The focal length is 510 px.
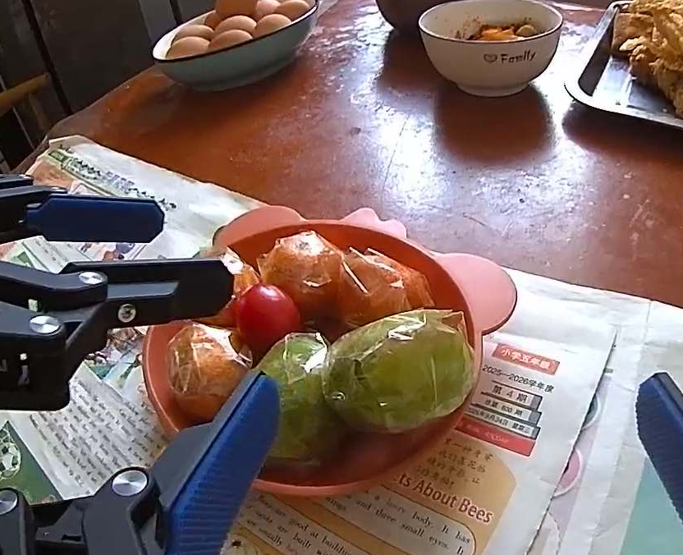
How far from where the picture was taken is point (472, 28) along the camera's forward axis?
40.1 cm

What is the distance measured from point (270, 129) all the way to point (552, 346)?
28.9 centimetres

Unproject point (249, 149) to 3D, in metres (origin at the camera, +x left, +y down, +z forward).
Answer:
(0.075, -0.099, 0.386)

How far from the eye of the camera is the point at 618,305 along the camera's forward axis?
21.3 centimetres

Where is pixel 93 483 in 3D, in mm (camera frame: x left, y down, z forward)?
(128, 101, 214)

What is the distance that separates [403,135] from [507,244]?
0.437ft

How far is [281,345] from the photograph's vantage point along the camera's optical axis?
0.652 ft

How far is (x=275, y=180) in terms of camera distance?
346 millimetres

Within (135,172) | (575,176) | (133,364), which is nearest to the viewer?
(133,364)

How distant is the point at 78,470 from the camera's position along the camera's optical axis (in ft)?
0.722

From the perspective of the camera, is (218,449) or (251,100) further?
(251,100)

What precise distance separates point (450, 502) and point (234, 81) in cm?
42.9

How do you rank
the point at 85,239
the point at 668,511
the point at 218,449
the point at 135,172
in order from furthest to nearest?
the point at 135,172
the point at 85,239
the point at 668,511
the point at 218,449

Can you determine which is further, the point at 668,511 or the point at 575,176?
the point at 575,176

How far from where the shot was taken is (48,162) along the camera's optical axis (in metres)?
0.448

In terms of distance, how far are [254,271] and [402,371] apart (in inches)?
4.42

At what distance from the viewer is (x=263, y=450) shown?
0.113 metres

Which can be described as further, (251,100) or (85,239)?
(251,100)

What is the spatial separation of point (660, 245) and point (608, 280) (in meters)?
0.043

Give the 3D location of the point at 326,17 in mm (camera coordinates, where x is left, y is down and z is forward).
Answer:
(33, -331, 591)

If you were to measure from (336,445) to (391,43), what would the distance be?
0.429 m

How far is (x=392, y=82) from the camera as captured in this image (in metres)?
0.416

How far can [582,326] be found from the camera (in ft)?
0.688
